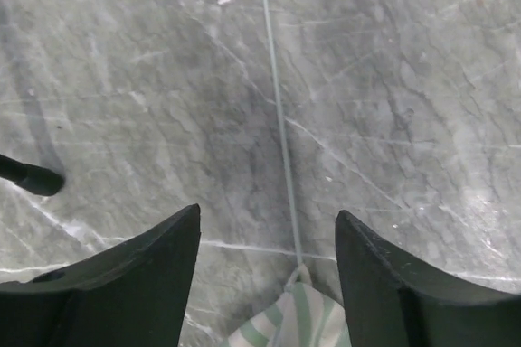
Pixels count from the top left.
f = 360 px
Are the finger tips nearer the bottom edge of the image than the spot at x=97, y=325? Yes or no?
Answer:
No.
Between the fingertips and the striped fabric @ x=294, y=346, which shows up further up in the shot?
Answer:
The fingertips.
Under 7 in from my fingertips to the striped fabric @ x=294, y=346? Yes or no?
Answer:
Yes.
